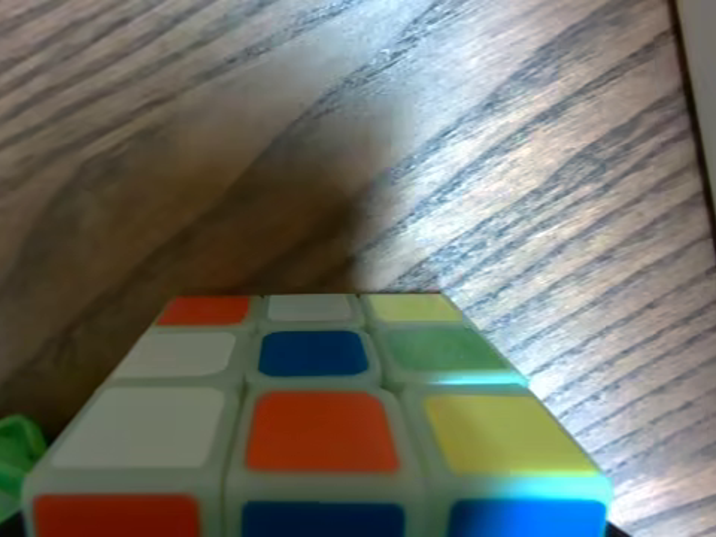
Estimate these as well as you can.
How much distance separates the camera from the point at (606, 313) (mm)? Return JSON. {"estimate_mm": 108}
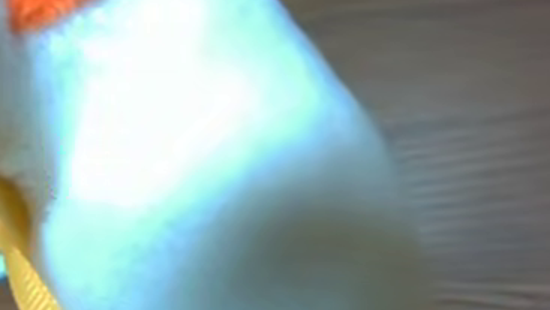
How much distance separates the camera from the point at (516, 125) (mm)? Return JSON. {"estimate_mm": 370}
